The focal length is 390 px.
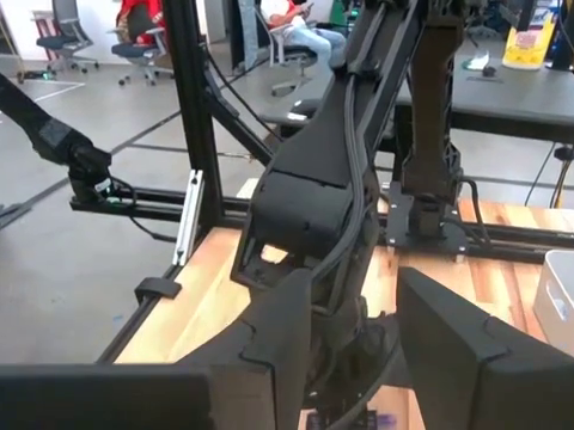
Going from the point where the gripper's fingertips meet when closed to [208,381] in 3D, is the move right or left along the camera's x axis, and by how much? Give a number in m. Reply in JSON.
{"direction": "left", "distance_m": 0.027}

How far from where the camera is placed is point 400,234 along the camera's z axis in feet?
2.009

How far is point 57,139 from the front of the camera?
0.652m

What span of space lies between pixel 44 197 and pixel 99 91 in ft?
8.277

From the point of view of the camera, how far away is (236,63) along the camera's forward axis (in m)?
5.092

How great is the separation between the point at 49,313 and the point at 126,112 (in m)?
2.703

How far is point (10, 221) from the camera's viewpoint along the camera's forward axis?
230.2cm

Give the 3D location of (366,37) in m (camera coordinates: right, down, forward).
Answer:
(0.055, -0.121, 0.261)

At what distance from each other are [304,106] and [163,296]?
2.065 ft

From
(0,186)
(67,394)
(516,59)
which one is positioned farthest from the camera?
(0,186)

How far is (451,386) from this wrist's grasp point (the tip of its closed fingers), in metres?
0.042

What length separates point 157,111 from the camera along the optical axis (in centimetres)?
393.5

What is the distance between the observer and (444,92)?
41.4 centimetres

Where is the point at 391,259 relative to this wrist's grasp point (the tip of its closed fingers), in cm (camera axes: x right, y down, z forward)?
(14.6, 5.2, 49.2)

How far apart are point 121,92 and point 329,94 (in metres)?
4.854

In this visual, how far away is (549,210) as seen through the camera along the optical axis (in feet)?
2.256

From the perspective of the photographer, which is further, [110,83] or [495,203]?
[110,83]

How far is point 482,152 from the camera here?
117.29 inches

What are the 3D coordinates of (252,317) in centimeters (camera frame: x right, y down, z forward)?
(-0.6, 1.9, 7.4)

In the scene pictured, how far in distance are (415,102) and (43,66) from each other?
5.937 m

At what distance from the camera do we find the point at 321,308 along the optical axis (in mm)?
222

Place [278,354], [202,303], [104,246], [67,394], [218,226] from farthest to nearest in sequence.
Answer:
[104,246] → [218,226] → [202,303] → [278,354] → [67,394]

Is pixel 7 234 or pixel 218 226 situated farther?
pixel 7 234

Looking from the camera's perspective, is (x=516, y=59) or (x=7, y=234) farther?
(x=7, y=234)

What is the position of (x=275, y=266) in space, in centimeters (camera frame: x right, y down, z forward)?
(-0.7, 3.3, 24.9)

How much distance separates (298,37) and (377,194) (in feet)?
13.631

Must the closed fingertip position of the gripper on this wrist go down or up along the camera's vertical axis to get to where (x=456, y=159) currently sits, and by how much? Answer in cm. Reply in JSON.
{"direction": "up", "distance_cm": 9.8}
